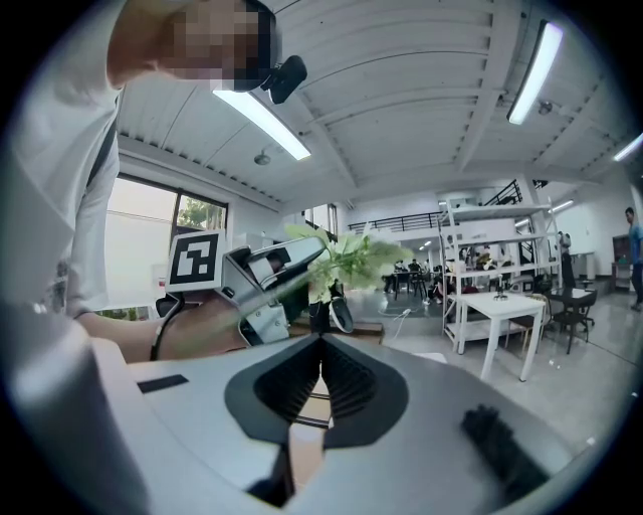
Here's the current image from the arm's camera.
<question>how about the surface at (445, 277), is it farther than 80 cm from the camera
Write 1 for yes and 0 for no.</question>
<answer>1</answer>
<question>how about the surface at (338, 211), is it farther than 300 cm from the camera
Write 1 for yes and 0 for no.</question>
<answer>1</answer>
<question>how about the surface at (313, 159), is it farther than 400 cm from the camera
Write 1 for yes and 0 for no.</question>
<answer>0</answer>
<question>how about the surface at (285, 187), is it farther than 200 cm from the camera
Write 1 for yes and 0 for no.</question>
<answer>1</answer>
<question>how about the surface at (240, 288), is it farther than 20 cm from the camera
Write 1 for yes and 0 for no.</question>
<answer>0</answer>
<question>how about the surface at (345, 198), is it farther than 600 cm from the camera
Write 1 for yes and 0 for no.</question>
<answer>0</answer>
